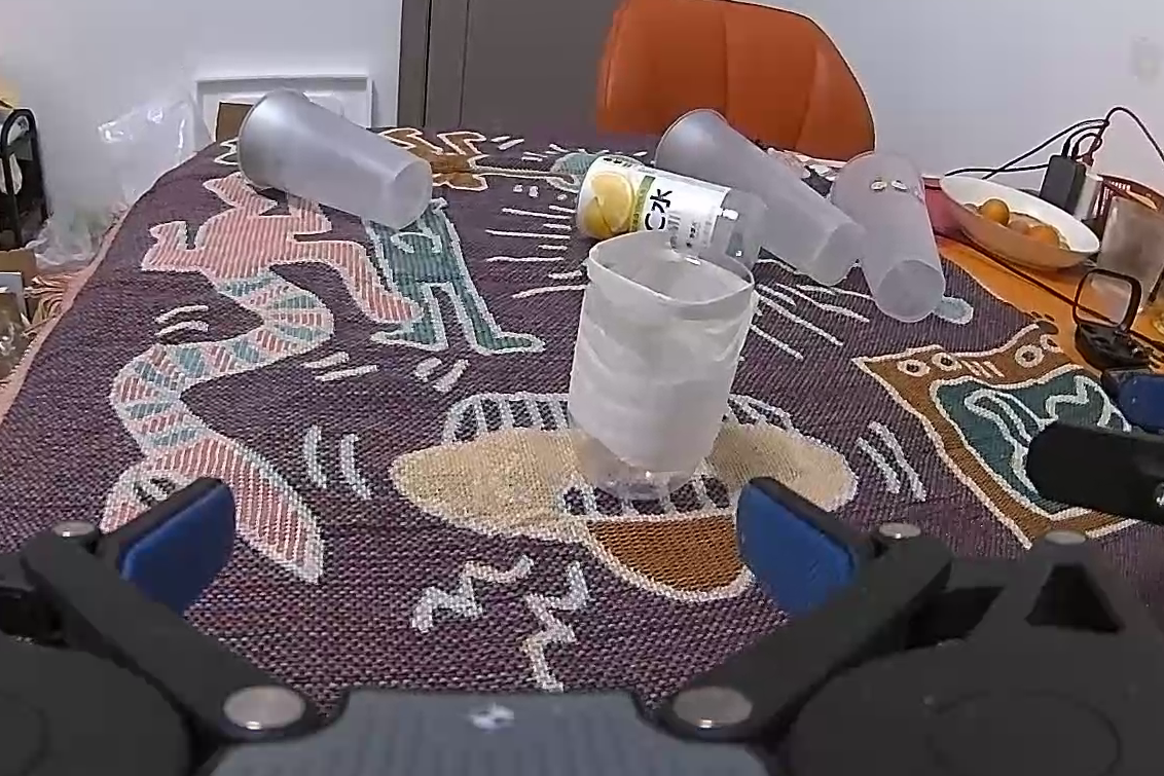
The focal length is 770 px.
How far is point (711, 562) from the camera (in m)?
0.296
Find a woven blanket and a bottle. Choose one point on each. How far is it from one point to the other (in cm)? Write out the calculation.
Woven blanket: at (374, 383), depth ≈ 38.2 cm
Bottle: at (620, 192), depth ≈ 53.0 cm
Offset across the image ≈ 19.0 cm
Depth offset = 53.0 − 38.2 = 14.8 cm
Total distance = √(offset across the image² + depth offset²) = √(19.0² + 14.8²) = 24.1 cm
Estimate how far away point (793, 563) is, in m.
0.113
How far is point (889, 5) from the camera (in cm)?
129.2
